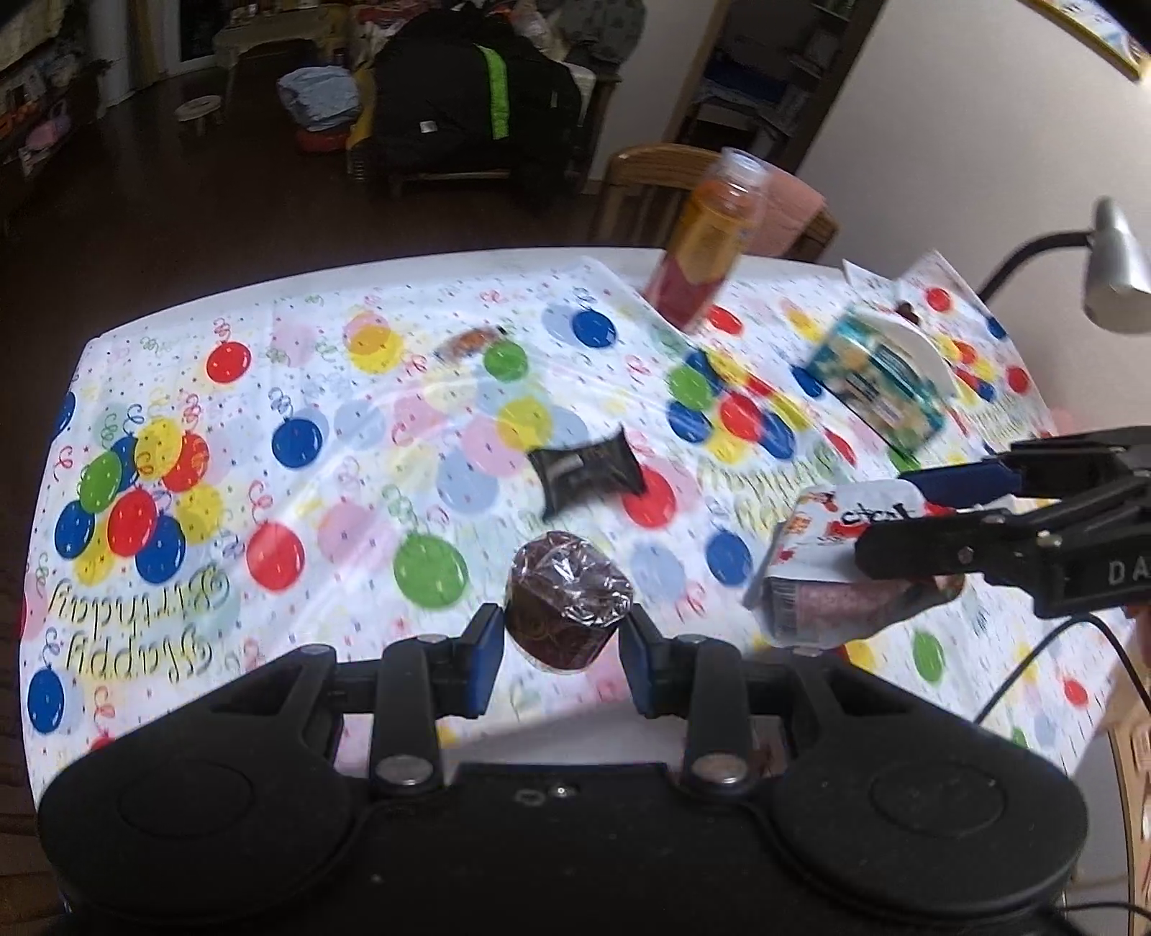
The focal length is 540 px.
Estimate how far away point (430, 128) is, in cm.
138.5
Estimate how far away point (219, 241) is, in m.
1.429
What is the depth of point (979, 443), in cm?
54.6
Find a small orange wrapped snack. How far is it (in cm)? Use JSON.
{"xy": [472, 343], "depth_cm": 42.0}
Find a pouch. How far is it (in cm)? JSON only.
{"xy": [835, 569], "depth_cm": 16.5}
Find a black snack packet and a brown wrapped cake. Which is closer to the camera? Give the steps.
Black snack packet: pixel (587, 472), depth ≈ 36.0 cm
Brown wrapped cake: pixel (565, 609), depth ≈ 14.1 cm
Depths: 14.1 < 36.0
Closer: brown wrapped cake
